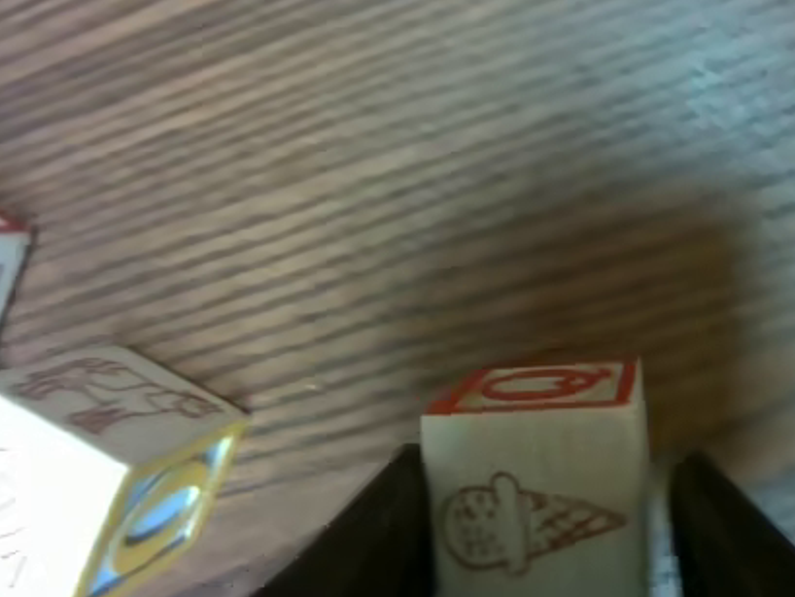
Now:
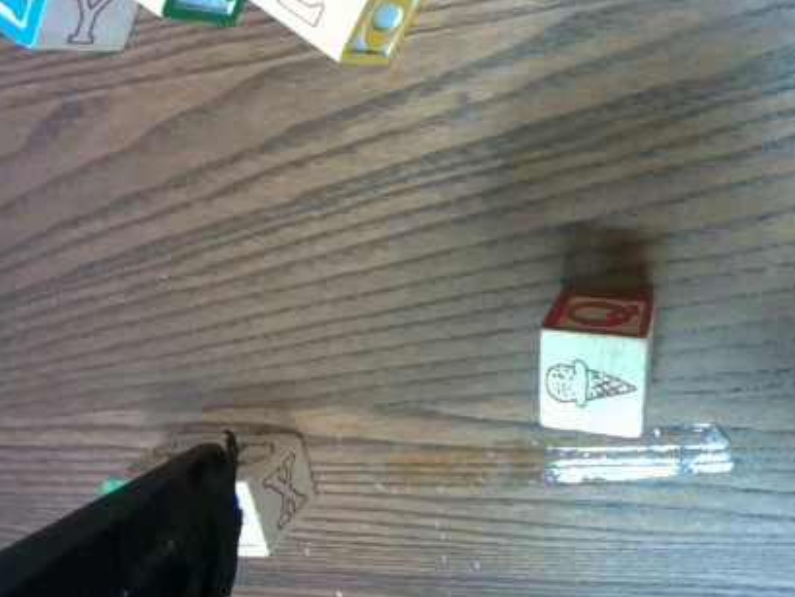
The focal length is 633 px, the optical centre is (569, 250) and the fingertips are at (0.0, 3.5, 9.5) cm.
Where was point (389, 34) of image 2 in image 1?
[174, 526]
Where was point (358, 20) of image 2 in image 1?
[89, 562]
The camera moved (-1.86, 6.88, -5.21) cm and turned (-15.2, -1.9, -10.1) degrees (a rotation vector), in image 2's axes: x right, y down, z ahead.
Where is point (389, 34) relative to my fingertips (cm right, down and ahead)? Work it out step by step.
Match in image 1: (174, 526)
Lens distortion: small
Corrected for the turn = (174, 526) rotated by (15.2, 1.9, 10.1) degrees = (200, 276)
Shift in y = 276 − 34 = 242 px
Pixels from centre = 276 − 250 = 26 px
Depth = (focal length × move down − pixels from centre × move ahead) / shift = (633 × 6.88 − 26 × (-5.21)) / 242 = (4355.04 − (-135.46)) / 242 = 4490.5 / 242 = 18.6 cm
Right of the camera = (x − centre x) × depth / focal length = (389 − 569) × 18.6 / 633 = -5.3 cm
Down from the camera = (y − centre y) × depth / focal length = (34 − 250) × 18.6 / 633 = -6.3 cm
Offset = (right, down, depth) − fingertips = (-5.3, -6.3, 18.6) − (0.0, 3.5, 9.5) = (-5.3, -9.8, 9.1) cm
Between the fingers? no
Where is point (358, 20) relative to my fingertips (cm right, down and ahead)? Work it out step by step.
Match in image 1: (89, 562)
Lens distortion: small
Corrected for the turn = (89, 562) rotated by (15.2, 1.9, 10.1) degrees = (124, 293)
Shift in y = 293 − 20 = 273 px
Pixels from centre = 293 − 250 = 43 px
Depth = (focal length × move down − pixels from centre × move ahead) / shift = (633 × 6.88 − 43 × (-5.21)) / 273 = (4355.04 − (-224.03)) / 273 = 4579.07 / 273 = 16.8 cm
Right of the camera = (x − centre x) × depth / focal length = (358 − 569) × 16.8 / 633 = -5.6 cm
Down from the camera = (y − centre y) × depth / focal length = (20 − 250) × 16.8 / 633 = -6.1 cm
Offset = (right, down, depth) − fingertips = (-5.6, -6.1, 16.8) − (0.0, 3.5, 9.5) = (-5.6, -9.6, 7.3) cm
Between the fingers? no
